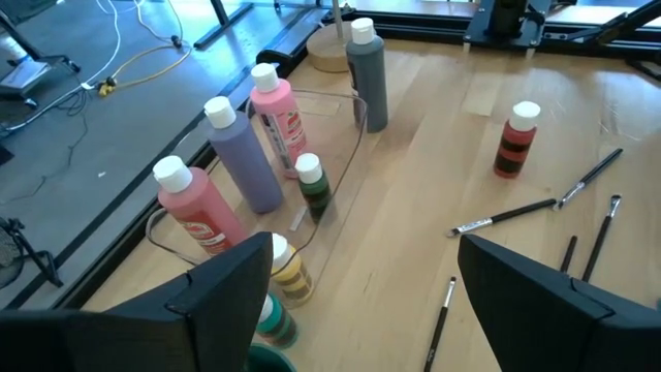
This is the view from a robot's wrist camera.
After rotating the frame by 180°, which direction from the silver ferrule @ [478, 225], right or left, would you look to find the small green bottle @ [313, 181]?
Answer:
right
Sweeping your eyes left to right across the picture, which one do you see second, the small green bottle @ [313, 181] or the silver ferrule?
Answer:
the silver ferrule
